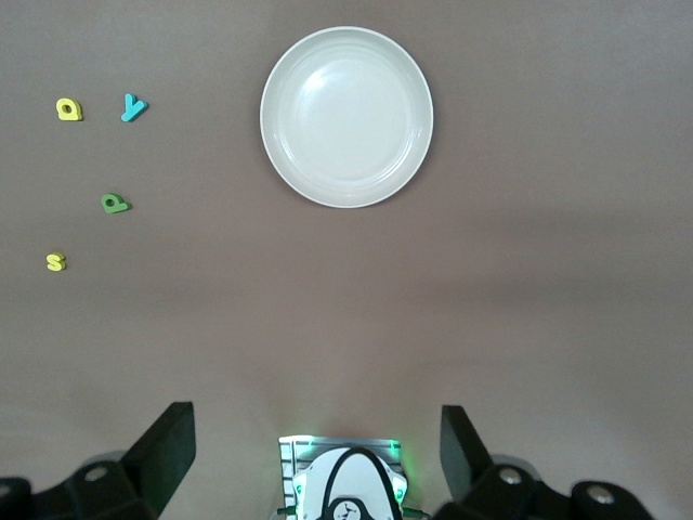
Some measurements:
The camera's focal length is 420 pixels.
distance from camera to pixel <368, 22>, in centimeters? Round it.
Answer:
46 cm.
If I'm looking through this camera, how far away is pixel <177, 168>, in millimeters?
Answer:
530 mm.
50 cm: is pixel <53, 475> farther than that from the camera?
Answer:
Yes.
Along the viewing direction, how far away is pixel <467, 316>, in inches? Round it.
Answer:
23 in.
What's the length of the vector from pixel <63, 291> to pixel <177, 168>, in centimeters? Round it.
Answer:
26 cm.
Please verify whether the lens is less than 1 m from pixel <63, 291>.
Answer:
Yes.
